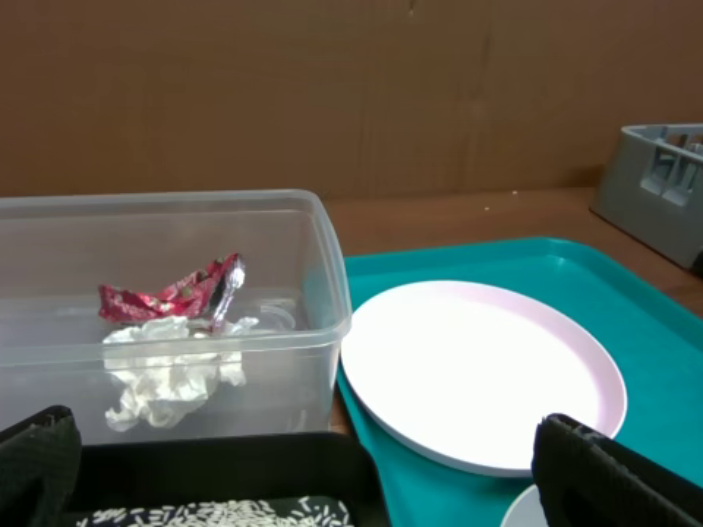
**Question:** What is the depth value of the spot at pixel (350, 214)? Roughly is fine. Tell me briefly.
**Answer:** Somewhere near 58 centimeters.

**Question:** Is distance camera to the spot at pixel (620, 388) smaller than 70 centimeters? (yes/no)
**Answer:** yes

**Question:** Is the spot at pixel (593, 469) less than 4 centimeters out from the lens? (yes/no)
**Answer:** no

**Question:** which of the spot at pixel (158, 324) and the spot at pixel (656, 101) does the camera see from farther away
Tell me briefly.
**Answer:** The spot at pixel (656, 101), it's more distant.

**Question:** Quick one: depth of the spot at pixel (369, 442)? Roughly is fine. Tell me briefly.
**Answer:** Close to 29 centimeters.

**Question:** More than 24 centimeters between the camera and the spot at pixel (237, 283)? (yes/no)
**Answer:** yes

